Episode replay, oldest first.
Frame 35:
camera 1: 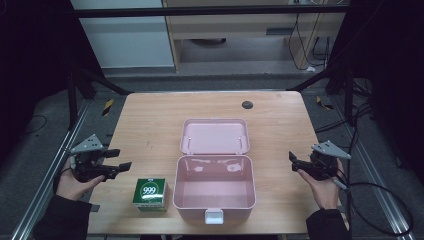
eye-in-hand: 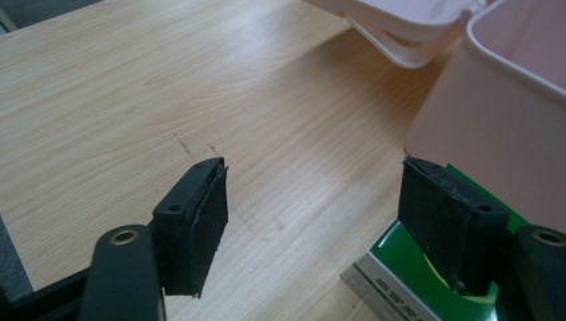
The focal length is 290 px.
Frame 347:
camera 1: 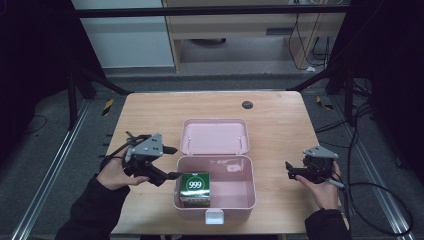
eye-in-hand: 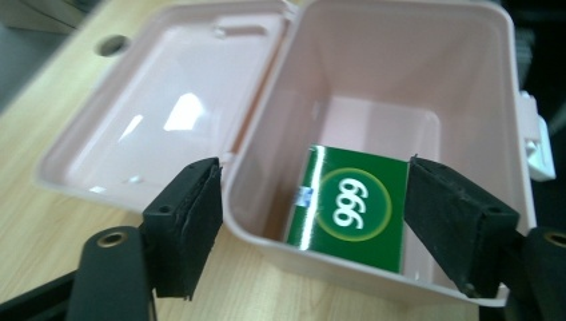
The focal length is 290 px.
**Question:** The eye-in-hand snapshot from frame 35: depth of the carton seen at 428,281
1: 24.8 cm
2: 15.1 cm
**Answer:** 2: 15.1 cm

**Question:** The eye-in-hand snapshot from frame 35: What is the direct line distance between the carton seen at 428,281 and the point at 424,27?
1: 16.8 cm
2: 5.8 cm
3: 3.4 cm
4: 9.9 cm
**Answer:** 1: 16.8 cm

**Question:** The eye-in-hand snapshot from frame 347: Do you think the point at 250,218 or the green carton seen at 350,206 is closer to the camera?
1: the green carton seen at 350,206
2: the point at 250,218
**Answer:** 2: the point at 250,218

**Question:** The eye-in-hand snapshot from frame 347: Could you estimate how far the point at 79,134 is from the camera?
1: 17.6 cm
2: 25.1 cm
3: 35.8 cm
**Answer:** 2: 25.1 cm

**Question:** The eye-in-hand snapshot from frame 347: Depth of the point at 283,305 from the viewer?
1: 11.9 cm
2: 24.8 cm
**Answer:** 2: 24.8 cm

